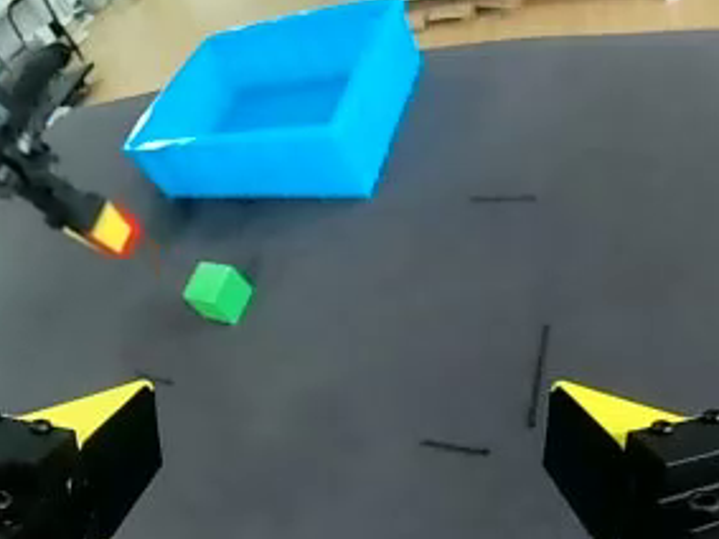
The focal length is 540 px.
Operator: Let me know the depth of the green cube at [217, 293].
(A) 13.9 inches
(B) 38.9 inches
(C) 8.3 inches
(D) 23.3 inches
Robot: A
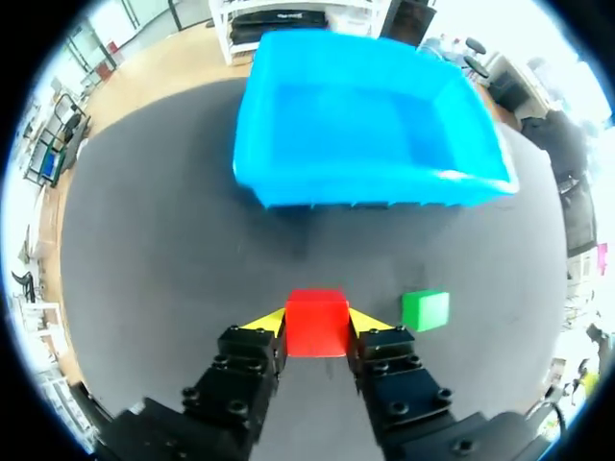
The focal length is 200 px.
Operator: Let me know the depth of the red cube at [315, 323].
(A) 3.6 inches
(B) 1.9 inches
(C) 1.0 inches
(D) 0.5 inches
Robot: A
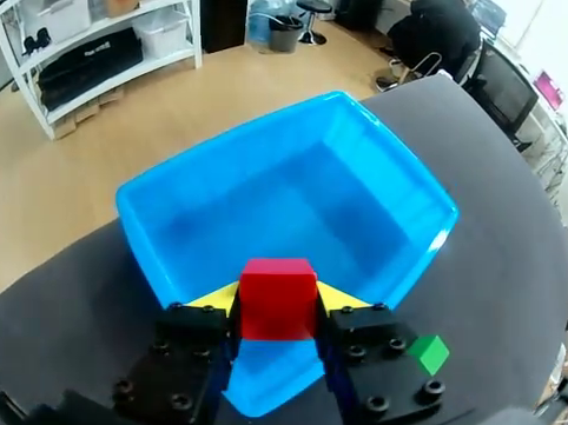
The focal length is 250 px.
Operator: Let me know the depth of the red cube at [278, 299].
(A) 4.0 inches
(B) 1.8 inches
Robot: A
